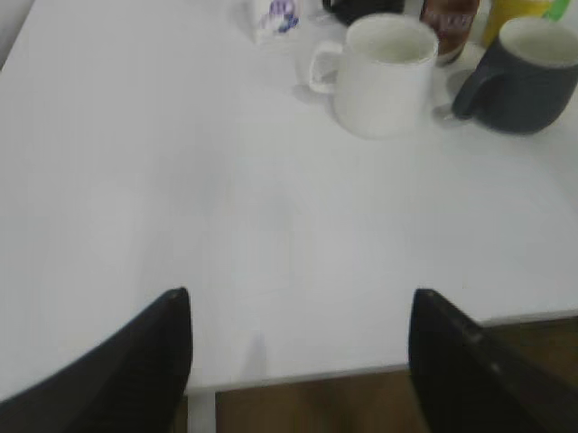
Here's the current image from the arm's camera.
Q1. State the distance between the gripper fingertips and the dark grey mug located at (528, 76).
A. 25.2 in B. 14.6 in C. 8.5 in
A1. B

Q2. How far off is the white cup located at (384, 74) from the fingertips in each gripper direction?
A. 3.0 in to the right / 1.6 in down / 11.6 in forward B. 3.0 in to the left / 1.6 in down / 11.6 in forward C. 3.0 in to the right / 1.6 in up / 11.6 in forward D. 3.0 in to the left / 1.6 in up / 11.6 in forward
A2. C

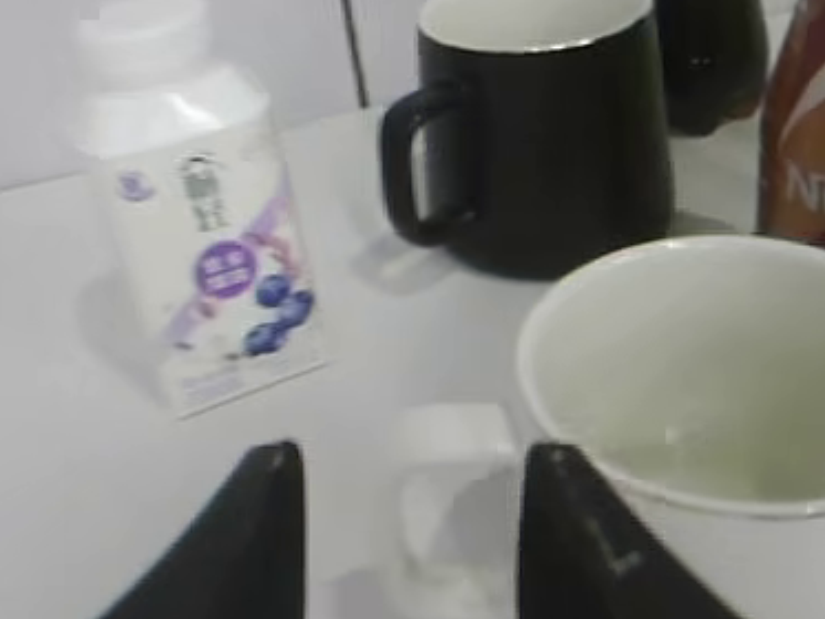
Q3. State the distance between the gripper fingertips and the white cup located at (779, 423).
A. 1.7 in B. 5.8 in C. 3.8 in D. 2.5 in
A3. B

